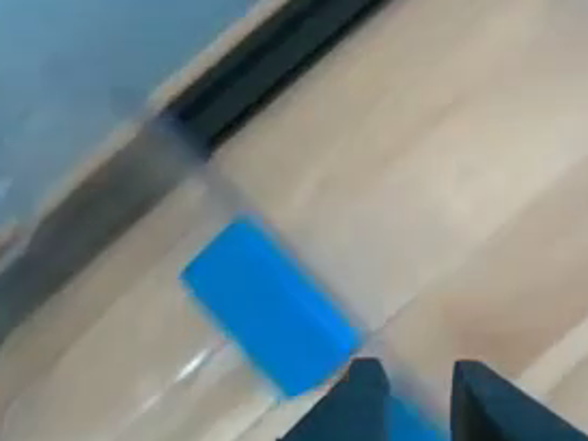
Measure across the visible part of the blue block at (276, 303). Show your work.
Physical span ≈ 3.5 cm
Opposite edges: (237, 343), (304, 276)
Apparent span = √((304 - 237)² + (343 - 276)²) = 95 px
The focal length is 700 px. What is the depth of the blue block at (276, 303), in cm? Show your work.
Depth = focal length × physical span / apparent span = 700 × 3.5 / 95 = 25.8 cm
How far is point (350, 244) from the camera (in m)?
0.288
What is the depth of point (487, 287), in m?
0.277
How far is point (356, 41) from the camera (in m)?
0.298
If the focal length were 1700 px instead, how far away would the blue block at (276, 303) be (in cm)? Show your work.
Depth = focal length × physical span / apparent span = 1700 × 3.5 / 95 = 62.6 cm
